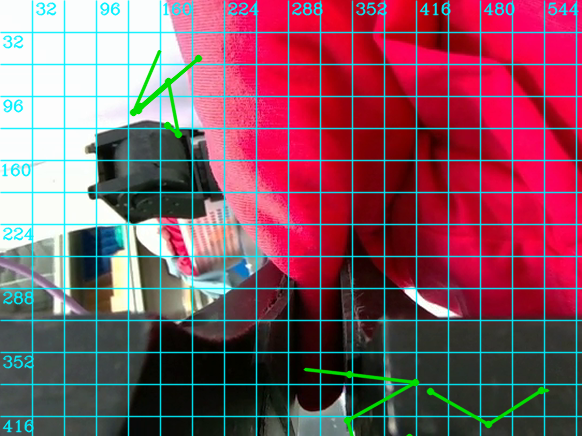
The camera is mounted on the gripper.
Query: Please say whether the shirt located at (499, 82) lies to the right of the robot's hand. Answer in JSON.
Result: {"value": true}
